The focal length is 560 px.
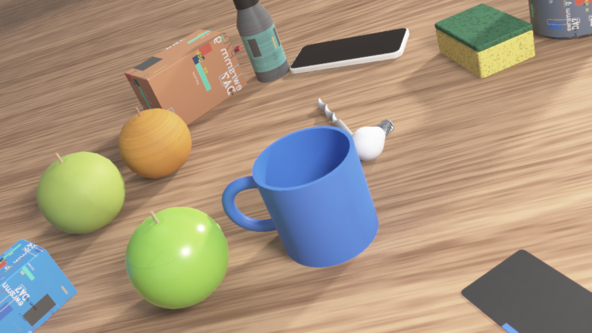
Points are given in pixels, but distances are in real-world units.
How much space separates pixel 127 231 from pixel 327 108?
0.788ft

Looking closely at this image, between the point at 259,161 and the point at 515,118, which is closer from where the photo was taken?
the point at 259,161

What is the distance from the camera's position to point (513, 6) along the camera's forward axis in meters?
0.675

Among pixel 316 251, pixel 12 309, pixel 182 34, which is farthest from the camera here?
pixel 182 34

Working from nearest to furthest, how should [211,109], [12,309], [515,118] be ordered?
1. [12,309]
2. [515,118]
3. [211,109]

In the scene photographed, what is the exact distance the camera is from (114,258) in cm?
51.3

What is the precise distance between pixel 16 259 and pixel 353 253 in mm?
276

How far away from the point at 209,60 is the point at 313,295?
0.388m

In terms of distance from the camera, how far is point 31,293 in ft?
1.498

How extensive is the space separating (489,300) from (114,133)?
21.88 inches

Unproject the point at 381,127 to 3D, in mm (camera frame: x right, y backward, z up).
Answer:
(78, -509, 36)

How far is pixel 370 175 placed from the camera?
1.611 ft

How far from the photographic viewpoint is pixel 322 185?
1.237ft

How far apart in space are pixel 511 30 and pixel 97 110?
0.591 m

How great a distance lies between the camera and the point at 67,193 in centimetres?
51.4

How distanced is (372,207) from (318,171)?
0.190 ft

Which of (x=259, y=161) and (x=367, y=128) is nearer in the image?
(x=259, y=161)

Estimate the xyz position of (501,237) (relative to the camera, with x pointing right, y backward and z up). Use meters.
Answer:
(0.142, -0.385, -0.049)

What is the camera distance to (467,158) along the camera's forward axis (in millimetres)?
467

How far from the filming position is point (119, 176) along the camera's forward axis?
0.554 meters

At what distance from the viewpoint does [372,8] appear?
0.820 metres

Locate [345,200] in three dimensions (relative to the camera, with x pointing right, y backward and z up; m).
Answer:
(0.034, -0.391, -0.024)
